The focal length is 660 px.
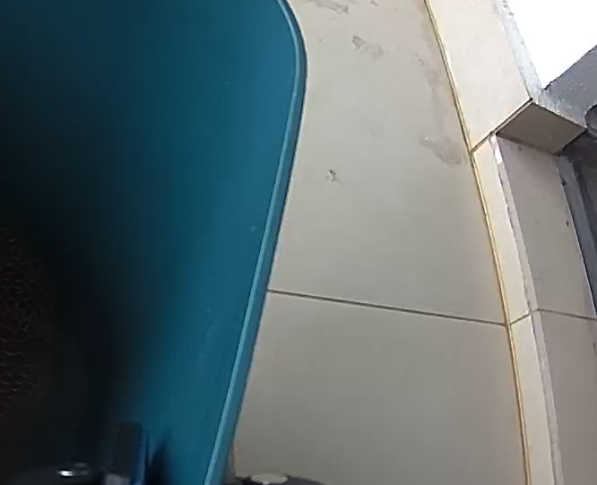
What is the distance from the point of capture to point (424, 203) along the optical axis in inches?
23.30

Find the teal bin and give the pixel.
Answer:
[259, 181]

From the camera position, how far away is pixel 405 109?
2.109 feet

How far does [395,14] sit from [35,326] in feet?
1.878

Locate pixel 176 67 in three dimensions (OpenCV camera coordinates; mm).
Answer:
(-35, -52, 191)

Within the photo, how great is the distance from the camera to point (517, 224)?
59.3 cm

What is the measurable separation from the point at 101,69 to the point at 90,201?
0.061m

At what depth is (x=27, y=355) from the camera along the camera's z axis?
0.284 metres

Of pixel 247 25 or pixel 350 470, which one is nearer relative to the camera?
pixel 247 25

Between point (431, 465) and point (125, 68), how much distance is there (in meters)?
0.382

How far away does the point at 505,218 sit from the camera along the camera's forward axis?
60.6cm

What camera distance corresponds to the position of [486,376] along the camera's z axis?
536 millimetres

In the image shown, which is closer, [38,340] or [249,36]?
[249,36]

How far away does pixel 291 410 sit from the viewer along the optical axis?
17.22 inches

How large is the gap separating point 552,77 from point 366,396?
1.166 ft

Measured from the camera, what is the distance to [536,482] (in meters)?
0.500

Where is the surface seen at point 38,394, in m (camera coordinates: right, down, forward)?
(-0.117, 0.069, 0.282)

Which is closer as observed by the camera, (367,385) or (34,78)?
(34,78)
